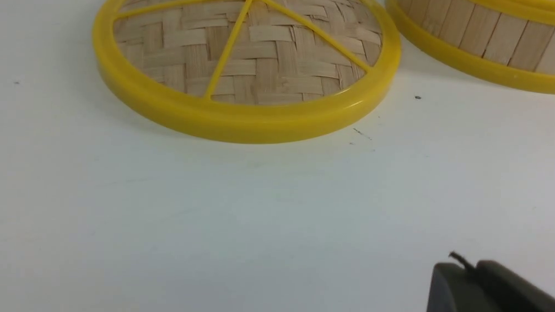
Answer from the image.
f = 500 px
Q: Find the distance between the point at column 192, row 252 and the camera. Report lengths in centimeters.
A: 24.4 cm
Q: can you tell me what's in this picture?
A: a round woven piece with a yellow rim and part of a yellow-edged wooden container sit on a white surface, with a bit of a dark gripper in the bottom right corner.
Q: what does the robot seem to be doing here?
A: it may be getting ready to handle the round woven piece or the container near it, but nothing is being gripped in view yet.
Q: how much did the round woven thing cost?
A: can't tell, the photo doesn't show its price.
